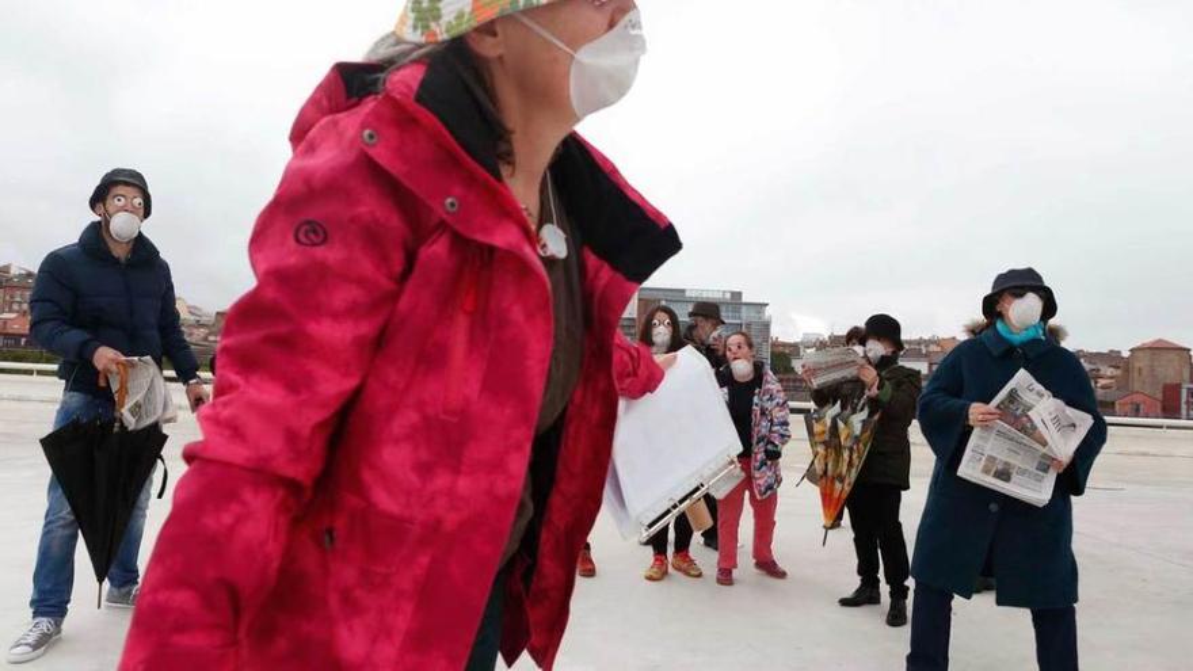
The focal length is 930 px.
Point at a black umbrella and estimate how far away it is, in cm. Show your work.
Pixel: (103, 480)
Endpoints: (98, 605), (119, 393)
Apparent size = √((119 - 98)² + (605 - 393)²) = 213 px
Physical size ≈ 82.2 cm
Distance from the camera = focal length · physical size / apparent size = 930 · 82.2 / 213 = 358.9 cm
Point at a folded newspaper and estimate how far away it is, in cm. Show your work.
Pixel: (1024, 442)
Endpoints: (988, 487), (1058, 399)
Apparent size = √((1058 - 988)² + (487 - 399)²) = 112 px
Physical size ≈ 41.3 cm
Distance from the camera = focal length · physical size / apparent size = 930 · 41.3 / 112 = 342.9 cm
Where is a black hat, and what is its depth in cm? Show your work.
Pixel: (1018, 283)
Endpoints: (986, 294), (1051, 290)
Apparent size = √((1051 - 986)² + (294 - 290)²) = 65 px
Physical size ≈ 25.2 cm
Distance from the camera = focal length · physical size / apparent size = 930 · 25.2 / 65 = 360.6 cm
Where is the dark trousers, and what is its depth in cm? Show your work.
Pixel: (879, 536)
Endpoints: (868, 484), (892, 598)
Apparent size = √((892 - 868)² + (598 - 484)²) = 116 px
Physical size ≈ 60.2 cm
Distance from the camera = focal length · physical size / apparent size = 930 · 60.2 / 116 = 482.6 cm
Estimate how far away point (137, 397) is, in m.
3.721
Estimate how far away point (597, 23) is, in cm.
178.0
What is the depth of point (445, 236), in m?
1.596
